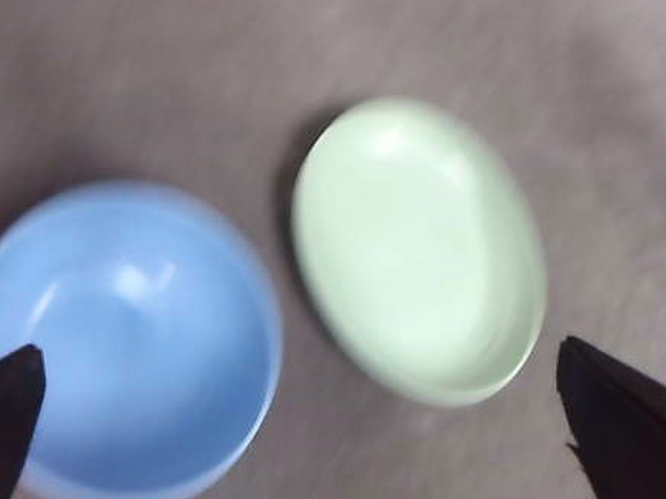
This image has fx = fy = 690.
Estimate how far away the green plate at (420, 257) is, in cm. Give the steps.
Real size ≈ 20.3 cm
Opposite edges: (349, 111), (491, 394)
Apparent size = √((491 - 349)² + (394 - 111)²) = 317 px
Depth = focal length · real size / apparent size = 690 · 20.3 / 317 = 44.2 cm
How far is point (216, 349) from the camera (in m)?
0.352
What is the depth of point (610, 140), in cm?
65.8
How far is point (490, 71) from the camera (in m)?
0.604
